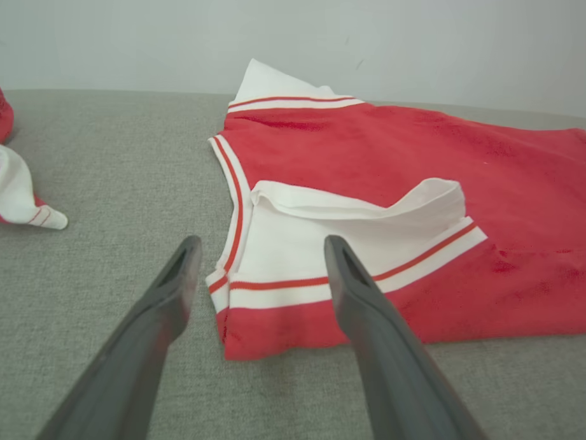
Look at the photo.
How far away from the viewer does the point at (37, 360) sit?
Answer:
12.4 cm
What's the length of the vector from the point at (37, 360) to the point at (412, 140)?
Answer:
31.7 cm
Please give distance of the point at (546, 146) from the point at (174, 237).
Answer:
38.4 cm
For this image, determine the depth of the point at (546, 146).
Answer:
34.6 cm
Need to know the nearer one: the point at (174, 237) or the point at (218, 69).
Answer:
the point at (174, 237)
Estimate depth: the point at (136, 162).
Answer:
22.6 cm
